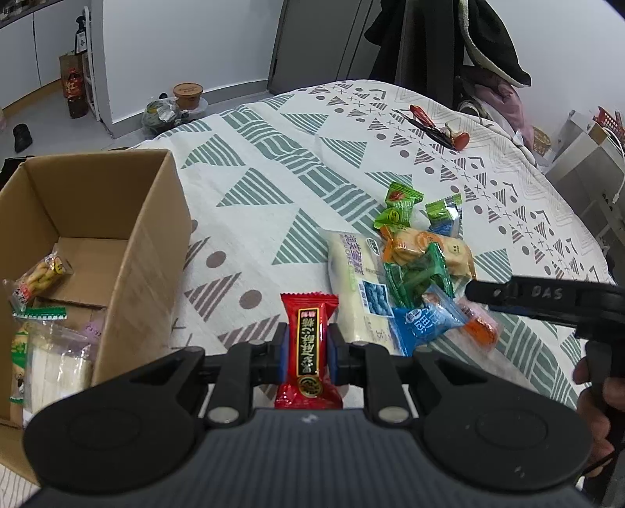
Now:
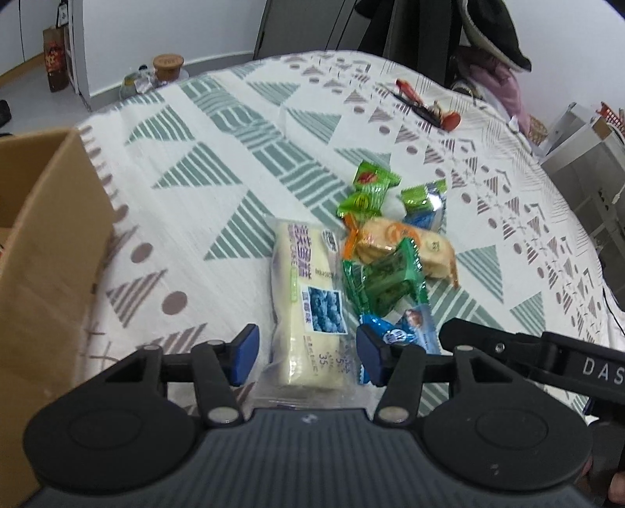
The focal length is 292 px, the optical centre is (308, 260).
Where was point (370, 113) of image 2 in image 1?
[391, 138]
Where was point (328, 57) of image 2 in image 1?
[347, 86]
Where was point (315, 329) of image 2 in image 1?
[371, 312]
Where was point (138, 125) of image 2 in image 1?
[192, 151]
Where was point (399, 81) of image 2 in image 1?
[412, 106]
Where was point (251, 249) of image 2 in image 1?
[309, 256]
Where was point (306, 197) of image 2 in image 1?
[346, 214]
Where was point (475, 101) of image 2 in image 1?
[481, 119]
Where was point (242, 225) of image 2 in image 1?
[298, 237]
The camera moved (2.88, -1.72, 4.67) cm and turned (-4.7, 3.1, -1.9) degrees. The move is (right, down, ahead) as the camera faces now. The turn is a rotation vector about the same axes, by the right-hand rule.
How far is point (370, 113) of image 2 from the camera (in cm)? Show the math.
In image 1: (391, 138)
Lens distortion: too large to triangulate
Depth by eye ≈ 36.5 cm
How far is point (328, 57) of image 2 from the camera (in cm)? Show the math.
In image 1: (347, 86)
Lens distortion: too large to triangulate
Depth by eye ≈ 44.9 cm
